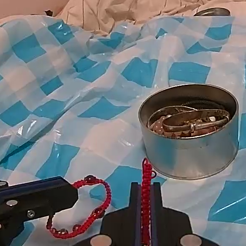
Input: Which is the far one, the surface at [137, 17] or the surface at [114, 235]?
Output: surface at [137, 17]
Input: how far away is the surface at [146, 10] from the camera in this shot
Report lengths in meters.
Output: 0.791
Input: From the camera's point of view, is the surface at [153, 207] or the surface at [245, 195] farther away?
Output: surface at [245, 195]
Input: How far is the surface at [152, 216] from where the picture was taken in meters?
Output: 0.097
Input: For this image, determine the depth of the surface at [215, 199]. Report lengths in meters.
Output: 0.186
Input: What distance separates the surface at [153, 207] from the surface at [215, 199] in meters?
Output: 0.104
